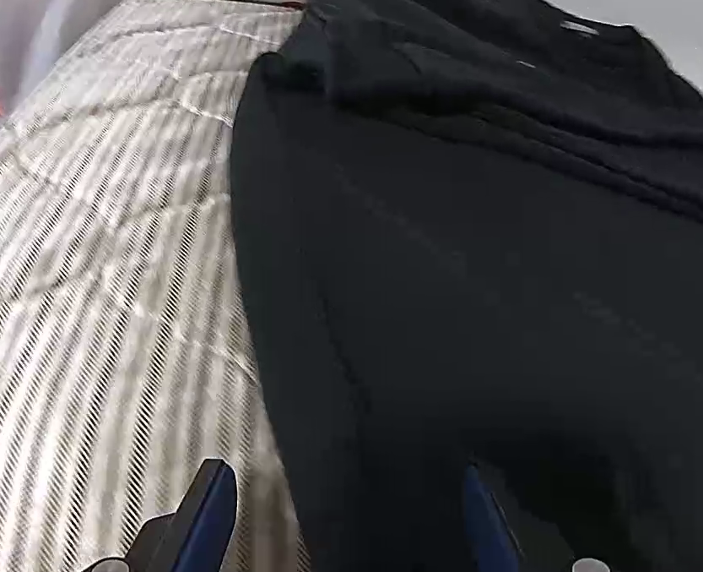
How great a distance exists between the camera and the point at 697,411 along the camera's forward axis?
175mm

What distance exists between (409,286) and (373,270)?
14mm

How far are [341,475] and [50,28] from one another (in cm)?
47.4

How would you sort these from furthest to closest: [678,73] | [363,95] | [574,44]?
[678,73] → [574,44] → [363,95]

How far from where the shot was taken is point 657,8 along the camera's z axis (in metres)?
0.479

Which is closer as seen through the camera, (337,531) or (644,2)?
(337,531)

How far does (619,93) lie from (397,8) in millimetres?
251

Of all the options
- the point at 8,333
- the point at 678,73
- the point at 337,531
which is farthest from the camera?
the point at 678,73

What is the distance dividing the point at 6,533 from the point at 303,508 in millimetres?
83

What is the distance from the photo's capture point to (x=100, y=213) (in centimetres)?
19.6

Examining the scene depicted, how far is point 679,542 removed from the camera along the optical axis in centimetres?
13.6

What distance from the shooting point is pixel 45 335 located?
0.149 m

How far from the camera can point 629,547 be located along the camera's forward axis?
13.3 cm

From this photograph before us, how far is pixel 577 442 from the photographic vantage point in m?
0.155

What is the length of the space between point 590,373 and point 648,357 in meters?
0.040

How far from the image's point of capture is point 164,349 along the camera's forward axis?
0.514 ft

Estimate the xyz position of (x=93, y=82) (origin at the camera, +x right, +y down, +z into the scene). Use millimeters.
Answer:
(-161, -132, 279)

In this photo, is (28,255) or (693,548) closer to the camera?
(693,548)

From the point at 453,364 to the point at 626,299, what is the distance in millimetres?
108

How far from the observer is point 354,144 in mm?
250

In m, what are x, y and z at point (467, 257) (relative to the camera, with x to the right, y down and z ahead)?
(0.047, -0.012, 0.207)

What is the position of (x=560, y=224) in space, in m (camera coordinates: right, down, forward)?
(0.105, -0.032, 0.245)

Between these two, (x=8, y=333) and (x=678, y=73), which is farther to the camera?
(x=678, y=73)
